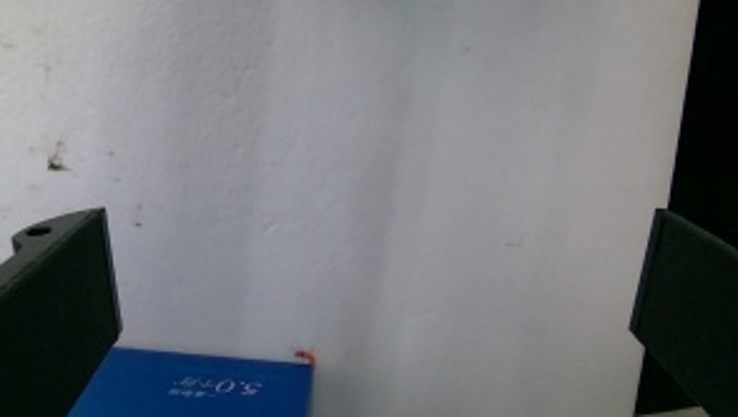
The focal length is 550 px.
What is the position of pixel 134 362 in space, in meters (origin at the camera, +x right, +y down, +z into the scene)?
(-0.097, 0.064, 0.218)

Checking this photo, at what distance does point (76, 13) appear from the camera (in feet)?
0.698

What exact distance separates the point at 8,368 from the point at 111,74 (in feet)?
0.591

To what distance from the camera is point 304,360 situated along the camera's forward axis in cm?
23.6

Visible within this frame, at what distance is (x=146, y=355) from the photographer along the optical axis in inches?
8.89

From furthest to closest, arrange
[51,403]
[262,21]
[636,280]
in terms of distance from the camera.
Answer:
[636,280] → [262,21] → [51,403]

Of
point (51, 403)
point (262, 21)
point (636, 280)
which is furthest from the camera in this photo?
point (636, 280)

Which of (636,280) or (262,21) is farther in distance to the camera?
(636,280)

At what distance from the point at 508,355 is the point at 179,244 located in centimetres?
14.9

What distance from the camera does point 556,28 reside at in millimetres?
222

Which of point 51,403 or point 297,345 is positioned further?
point 297,345

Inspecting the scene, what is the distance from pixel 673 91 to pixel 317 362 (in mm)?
184

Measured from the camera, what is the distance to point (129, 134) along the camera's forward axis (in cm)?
22.0

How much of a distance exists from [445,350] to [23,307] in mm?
193

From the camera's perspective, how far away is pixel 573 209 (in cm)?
23.2

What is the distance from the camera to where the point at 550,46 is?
0.731ft

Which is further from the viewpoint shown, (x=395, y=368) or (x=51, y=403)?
(x=395, y=368)

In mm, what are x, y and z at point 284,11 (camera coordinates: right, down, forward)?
(-34, -79, 217)

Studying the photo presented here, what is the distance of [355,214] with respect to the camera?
228 millimetres

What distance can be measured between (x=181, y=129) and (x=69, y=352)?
0.155m

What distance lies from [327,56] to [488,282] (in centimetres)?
11.5

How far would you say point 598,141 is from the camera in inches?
9.01

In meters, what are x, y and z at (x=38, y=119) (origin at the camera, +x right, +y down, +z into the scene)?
(-0.138, -0.037, 0.218)
